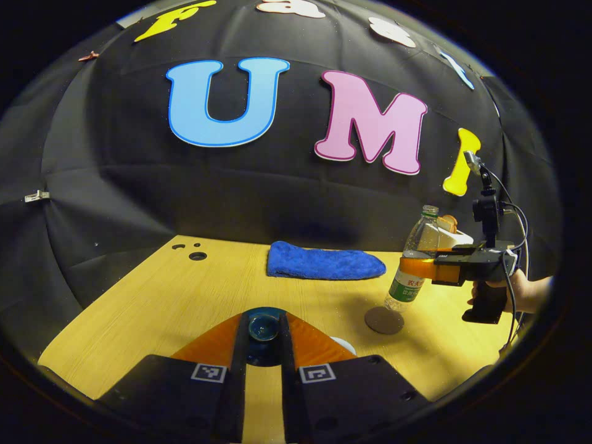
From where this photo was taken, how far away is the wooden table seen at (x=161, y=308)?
approx. 28 centimetres
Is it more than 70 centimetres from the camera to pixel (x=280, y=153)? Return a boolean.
false
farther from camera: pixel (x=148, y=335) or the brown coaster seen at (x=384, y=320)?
the brown coaster seen at (x=384, y=320)
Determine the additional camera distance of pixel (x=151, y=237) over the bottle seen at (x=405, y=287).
approx. 26 centimetres
